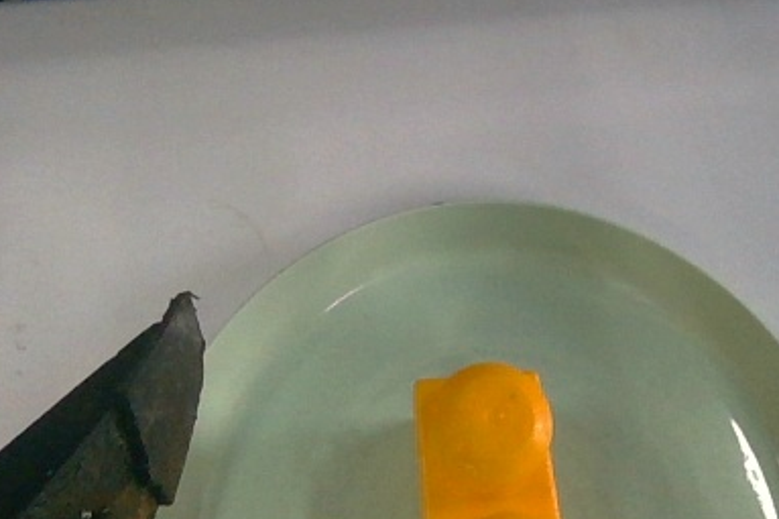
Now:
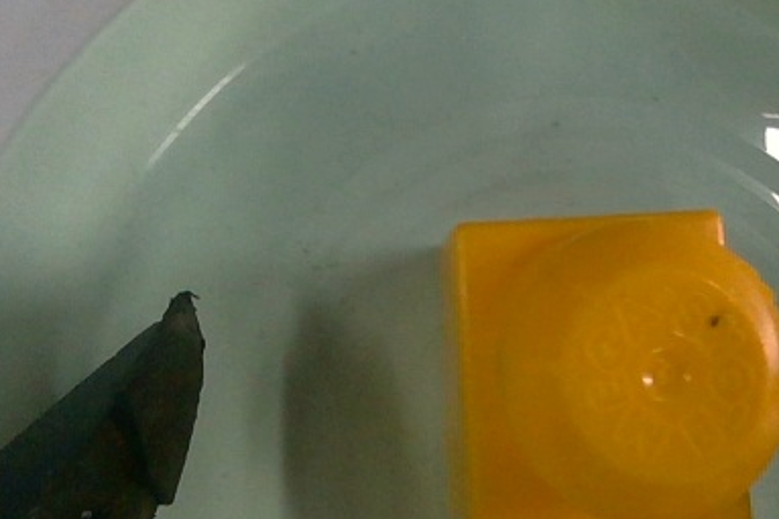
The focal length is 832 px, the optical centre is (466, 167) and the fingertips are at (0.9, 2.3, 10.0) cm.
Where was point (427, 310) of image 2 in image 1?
[407, 454]
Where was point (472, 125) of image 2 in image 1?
[427, 352]
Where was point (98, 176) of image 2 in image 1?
[233, 384]
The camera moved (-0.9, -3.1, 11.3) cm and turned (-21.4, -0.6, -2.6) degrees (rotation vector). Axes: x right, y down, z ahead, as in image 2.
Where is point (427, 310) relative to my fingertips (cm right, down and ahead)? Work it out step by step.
Same point in image 1: (407, 454)
Lens distortion: small
Without the rotation = (407, 454) rotated by (21.4, 0.6, 2.6) degrees = (413, 130)
Disparity in y = 130 - 310 = -180 px
Pixels from centre = 130 - 167 = -37 px
Depth = (focal length * move down - pixels from centre * move ahead) / disparity = (832 * (-3.1) - (-37) * 11.3) / (-180) = (-2579.2 - (-418.1)) / (-180) = -2161.1 / (-180) = 12.0 cm
Right of the camera = (x - centre x) * depth / focal length = (427 - 466) * 12.0 / 832 = -0.6 cm
Down from the camera = (y - centre y) * depth / focal length = (310 - 167) * 12.0 / 832 = 2.1 cm
From the fingertips = (right, down, depth) - fingertips = (-0.6, 2.1, 12.0) - (0.9, 2.3, 10.0) = (-1.5, -0.2, 2.0) cm
If I closed now, would that point be between the fingertips? no
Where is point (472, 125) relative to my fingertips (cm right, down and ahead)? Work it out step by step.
Same point in image 1: (427, 352)
Lens distortion: small
Without the rotation = (427, 352) rotated by (21.4, 0.6, 2.6) degrees = (435, 36)
Disparity in y = 36 - 125 = -89 px
Pixels from centre = 36 - 167 = -131 px
Depth = (focal length * move down - pixels from centre * move ahead) / disparity = (832 * (-3.1) - (-131) * 11.3) / (-89) = (-2579.2 - (-1480.3)) / (-89) = -1098.9 / (-89) = 12.3 cm
Right of the camera = (x - centre x) * depth / focal length = (472 - 466) * 12.3 / 832 = 0.1 cm
Down from the camera = (y - centre y) * depth / focal length = (125 - 167) * 12.3 / 832 = -0.6 cm
From the fingertips = (right, down, depth) - fingertips = (0.1, -0.6, 12.3) - (0.9, 2.3, 10.0) = (-0.8, -2.9, 2.3) cm
If I closed now, would that point be between the fingertips? no
